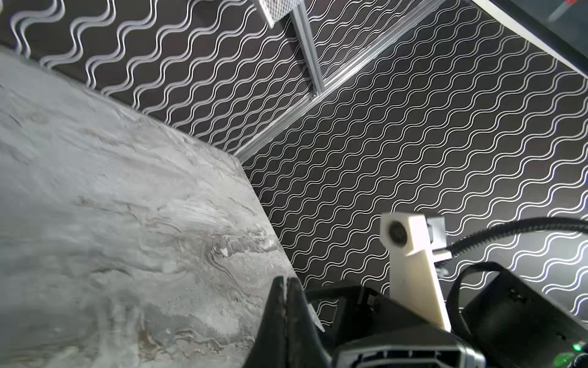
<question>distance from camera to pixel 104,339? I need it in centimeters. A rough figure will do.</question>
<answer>I'd say 19 cm.</answer>
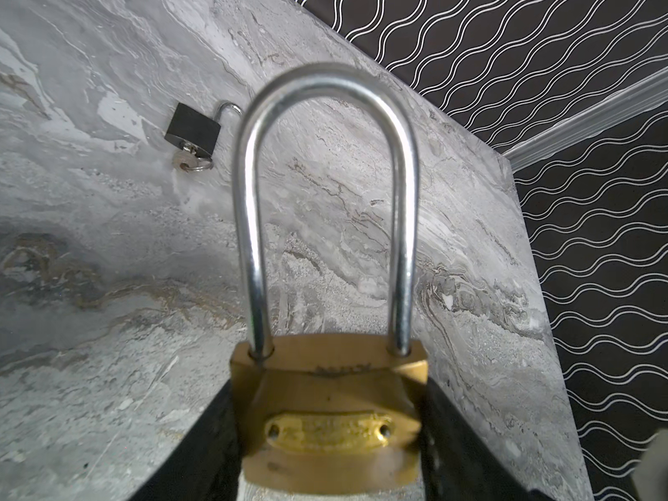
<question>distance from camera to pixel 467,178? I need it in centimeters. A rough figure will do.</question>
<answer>I'd say 47 cm.</answer>
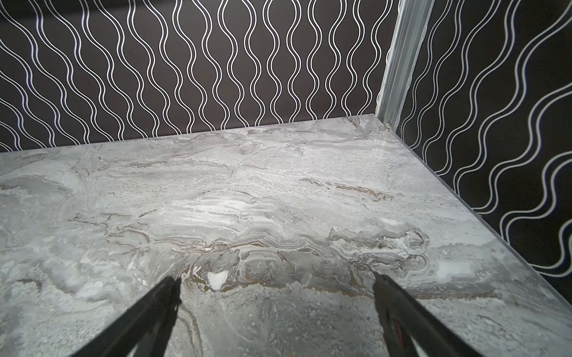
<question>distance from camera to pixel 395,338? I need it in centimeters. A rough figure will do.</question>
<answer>I'd say 8 cm.</answer>
